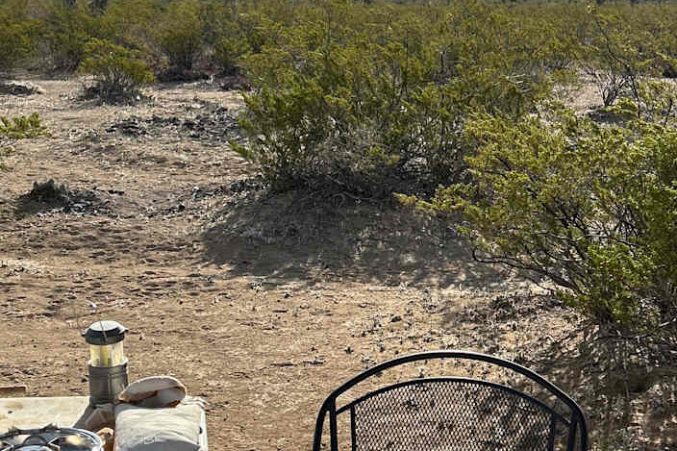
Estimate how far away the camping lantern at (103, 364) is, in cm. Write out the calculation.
Opposite edges: (103, 320), (110, 407)
Physical span ≈ 21.4 cm
Apparent span = sqrt((110 - 103)^2 + (407 - 320)^2) = 87 px
Focal length ≈ 1090 px
Distance from the camera = focal length * physical span / apparent span = 1090 * 21.4 / 87 = 268.1 cm
